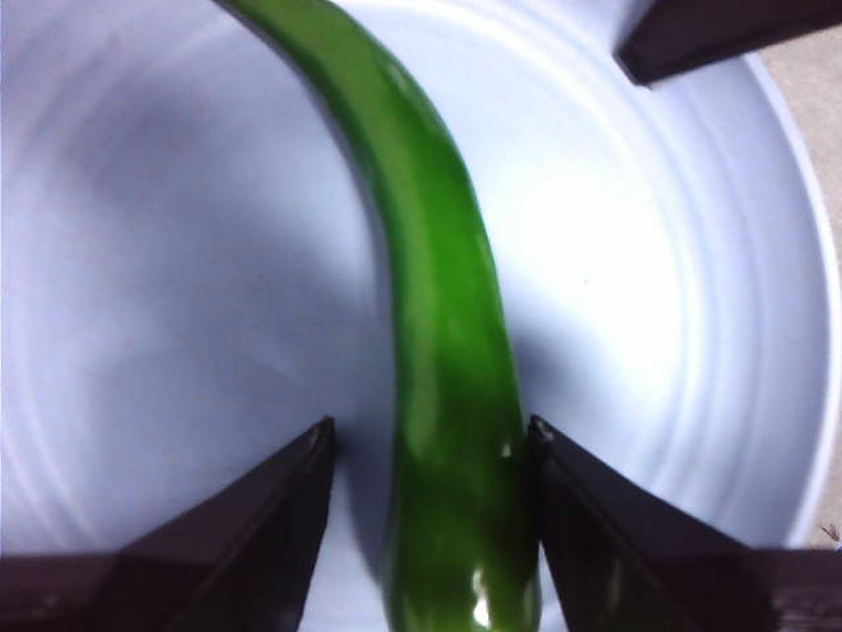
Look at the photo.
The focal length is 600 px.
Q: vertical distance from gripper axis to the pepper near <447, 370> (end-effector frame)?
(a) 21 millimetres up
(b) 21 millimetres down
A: (a)
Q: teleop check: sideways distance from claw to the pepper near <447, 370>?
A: 3 millimetres right.
